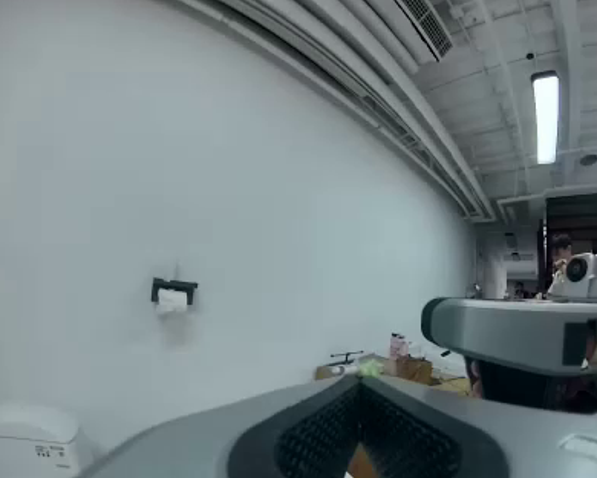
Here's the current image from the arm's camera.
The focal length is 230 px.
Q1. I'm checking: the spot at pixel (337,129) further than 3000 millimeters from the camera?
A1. No

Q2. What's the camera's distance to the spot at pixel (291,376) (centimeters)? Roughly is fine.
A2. Approximately 123 centimeters

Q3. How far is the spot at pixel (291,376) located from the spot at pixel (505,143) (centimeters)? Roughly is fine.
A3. Approximately 322 centimeters

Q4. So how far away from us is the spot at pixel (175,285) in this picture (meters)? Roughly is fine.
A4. Approximately 0.90 meters

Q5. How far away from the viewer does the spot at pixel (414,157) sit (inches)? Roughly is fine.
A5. Approximately 84 inches

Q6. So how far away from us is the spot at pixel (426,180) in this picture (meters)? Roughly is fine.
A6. Approximately 2.56 meters

